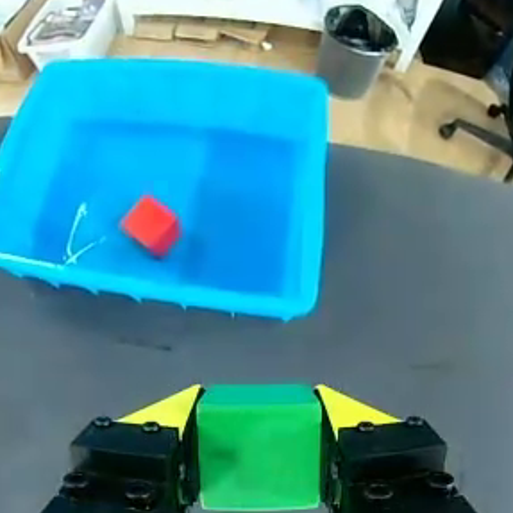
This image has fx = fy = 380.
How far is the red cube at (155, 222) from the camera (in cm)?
25.6
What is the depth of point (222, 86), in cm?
25.8
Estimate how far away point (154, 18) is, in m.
1.231
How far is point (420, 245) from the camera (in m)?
0.294
